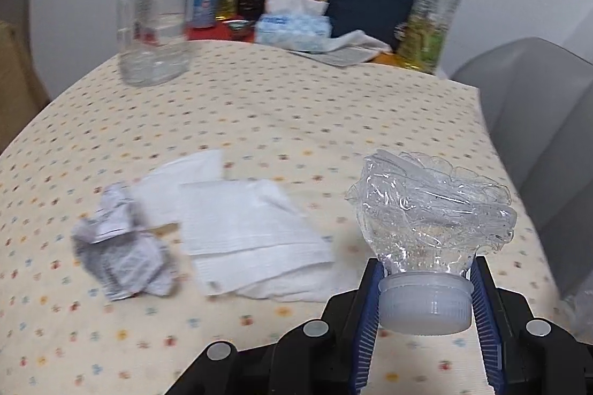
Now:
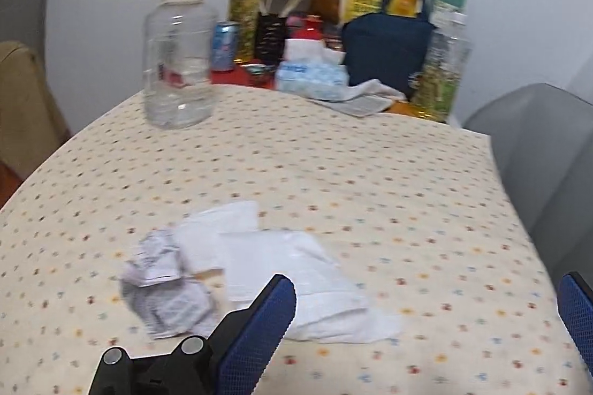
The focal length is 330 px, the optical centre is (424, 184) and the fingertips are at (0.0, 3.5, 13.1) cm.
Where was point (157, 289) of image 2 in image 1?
[109, 245]
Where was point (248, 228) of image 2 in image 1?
[211, 178]
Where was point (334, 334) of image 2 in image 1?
[295, 292]
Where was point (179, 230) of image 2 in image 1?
[141, 184]
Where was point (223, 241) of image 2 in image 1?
[184, 192]
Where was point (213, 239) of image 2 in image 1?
[173, 191]
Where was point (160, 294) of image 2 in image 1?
[112, 251]
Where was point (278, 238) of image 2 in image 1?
[241, 188]
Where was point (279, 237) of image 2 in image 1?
[242, 186]
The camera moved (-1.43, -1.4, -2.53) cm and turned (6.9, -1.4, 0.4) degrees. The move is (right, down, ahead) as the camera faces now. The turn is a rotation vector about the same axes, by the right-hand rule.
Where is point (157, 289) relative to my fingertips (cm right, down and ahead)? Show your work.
In image 1: (109, 245)
Lens distortion: too large to triangulate
Depth by eye ≈ 15.3 cm
Right of the camera ≈ -17.3 cm
Down from the camera ≈ 6.8 cm
Offset = (right, down, depth) - fingertips = (-17.3, 6.8, 15.3) - (0.0, 3.5, 13.1) = (-17.3, 3.3, 2.2) cm
Is that point where the fingertips would close? no
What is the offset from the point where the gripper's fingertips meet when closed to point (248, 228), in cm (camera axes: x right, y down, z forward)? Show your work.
In image 1: (211, 178)
Lens distortion: too large to triangulate
Depth by eye ≈ 25.1 cm
Right of the camera ≈ -15.0 cm
Down from the camera ≈ 3.8 cm
Offset = (right, down, depth) - fingertips = (-15.0, 3.8, 25.1) - (0.0, 3.5, 13.1) = (-15.0, 0.3, 12.0) cm
Is that point where the fingertips would close? no
